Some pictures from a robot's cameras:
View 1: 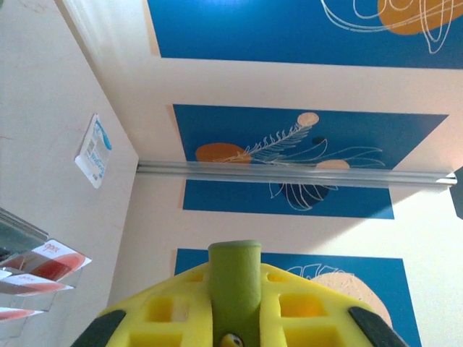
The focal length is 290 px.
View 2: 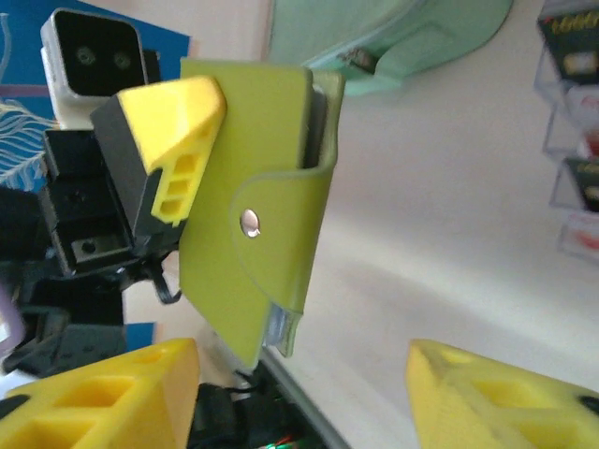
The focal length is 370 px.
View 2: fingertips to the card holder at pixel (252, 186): 17 mm left, 27 mm up, 50 mm forward
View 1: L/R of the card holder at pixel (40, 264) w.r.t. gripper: Left
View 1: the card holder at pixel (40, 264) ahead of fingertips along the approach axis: 131 mm
